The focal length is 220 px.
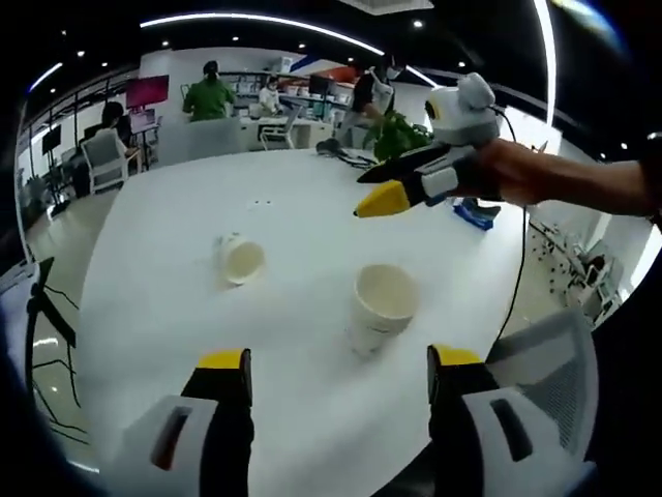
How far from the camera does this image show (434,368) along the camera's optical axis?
80 millimetres

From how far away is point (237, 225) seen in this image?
0.455 meters

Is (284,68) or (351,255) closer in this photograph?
(351,255)

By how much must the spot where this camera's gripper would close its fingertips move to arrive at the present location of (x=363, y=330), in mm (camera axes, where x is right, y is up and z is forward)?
(31, -35, 93)

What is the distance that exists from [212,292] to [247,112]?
4.927 m

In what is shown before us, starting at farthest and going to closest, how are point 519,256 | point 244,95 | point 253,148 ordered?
1. point 244,95
2. point 253,148
3. point 519,256

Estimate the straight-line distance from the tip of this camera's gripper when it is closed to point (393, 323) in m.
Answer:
0.091

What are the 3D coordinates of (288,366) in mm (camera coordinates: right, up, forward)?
(-60, -144, 238)

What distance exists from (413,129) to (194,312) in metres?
0.856

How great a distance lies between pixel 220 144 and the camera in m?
0.897

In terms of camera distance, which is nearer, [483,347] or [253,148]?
[483,347]

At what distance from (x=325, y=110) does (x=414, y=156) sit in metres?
4.225

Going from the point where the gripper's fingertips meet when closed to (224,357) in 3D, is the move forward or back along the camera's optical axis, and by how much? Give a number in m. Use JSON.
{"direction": "back", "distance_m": 0.036}

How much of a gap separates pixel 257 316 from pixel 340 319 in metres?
0.121

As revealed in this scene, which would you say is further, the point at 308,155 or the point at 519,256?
the point at 308,155

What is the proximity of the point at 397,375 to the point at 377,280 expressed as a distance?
13.5 cm

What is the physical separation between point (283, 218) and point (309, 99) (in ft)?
16.525

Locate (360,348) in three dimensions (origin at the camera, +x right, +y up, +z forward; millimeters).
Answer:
(29, -121, 246)

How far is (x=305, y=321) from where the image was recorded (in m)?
0.296

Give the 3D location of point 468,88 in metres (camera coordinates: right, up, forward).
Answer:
(0.127, 0.155, 0.140)

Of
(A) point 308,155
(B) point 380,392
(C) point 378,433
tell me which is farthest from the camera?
(A) point 308,155

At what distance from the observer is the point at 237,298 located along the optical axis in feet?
0.994

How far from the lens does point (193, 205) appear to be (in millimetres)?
495

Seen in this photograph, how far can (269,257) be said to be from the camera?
1.281ft

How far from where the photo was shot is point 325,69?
13.630 feet

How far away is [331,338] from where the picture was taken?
0.282 metres

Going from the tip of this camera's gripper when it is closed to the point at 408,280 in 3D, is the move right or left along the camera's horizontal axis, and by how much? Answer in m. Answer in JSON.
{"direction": "right", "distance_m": 0.084}
